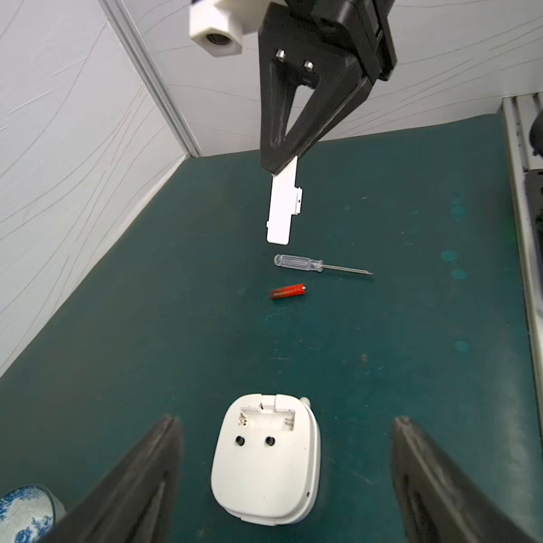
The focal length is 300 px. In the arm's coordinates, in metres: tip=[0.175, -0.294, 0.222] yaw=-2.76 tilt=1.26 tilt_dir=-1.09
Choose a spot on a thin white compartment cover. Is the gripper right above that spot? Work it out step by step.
Thin white compartment cover: at (283, 211)
Where the gripper would land: (371, 523)
Error right in the image ~ -0.004 m
Error up in the image ~ 0.120 m
Image right, in the arm's axes = (cos(yaw), sin(yaw)) = (cos(-2.76), sin(-2.76)) = (-0.928, -0.372)
Image up, in the arm's axes = (-sin(yaw), cos(yaw)) = (0.372, -0.928)
Move = error right * image right + error up * image up = -0.004 * (-0.928, -0.372) + 0.120 * (0.372, -0.928) = (0.048, -0.110) m
New position = tip + move = (0.175, -0.294) + (0.048, -0.110) = (0.223, -0.404) m
Length of the move = sqrt(0.048**2 + (-0.110)**2) = 0.120 m
Lined up (within 0.02 m)? 0.120 >= 0.02, so no
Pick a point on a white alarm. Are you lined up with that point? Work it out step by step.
White alarm: at (265, 464)
Where the gripper would land: (371, 523)
Error right in the image ~ -0.076 m
Error up in the image ~ 0.036 m
Image right, in the arm's axes = (cos(yaw), sin(yaw)) = (cos(-2.76), sin(-2.76)) = (-0.928, -0.372)
Image up, in the arm's axes = (-sin(yaw), cos(yaw)) = (0.372, -0.928)
Move = error right * image right + error up * image up = -0.076 * (-0.928, -0.372) + 0.036 * (0.372, -0.928) = (0.084, -0.005) m
New position = tip + move = (0.175, -0.294) + (0.084, -0.005) = (0.259, -0.299) m
Length of the move = sqrt(0.084**2 + (-0.005)**2) = 0.084 m
Lined up (within 0.02 m)? 0.084 >= 0.02, so no
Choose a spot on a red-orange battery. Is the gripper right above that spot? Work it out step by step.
Red-orange battery: at (288, 290)
Where the gripper would land: (371, 523)
Error right in the image ~ -0.063 m
Error up in the image ~ 0.231 m
Image right, in the arm's axes = (cos(yaw), sin(yaw)) = (cos(-2.76), sin(-2.76)) = (-0.928, -0.372)
Image up, in the arm's axes = (-sin(yaw), cos(yaw)) = (0.372, -0.928)
Move = error right * image right + error up * image up = -0.063 * (-0.928, -0.372) + 0.231 * (0.372, -0.928) = (0.144, -0.191) m
New position = tip + move = (0.175, -0.294) + (0.144, -0.191) = (0.319, -0.485) m
Length of the move = sqrt(0.144**2 + (-0.191)**2) = 0.239 m
Lined up (within 0.02 m)? 0.239 >= 0.02, so no
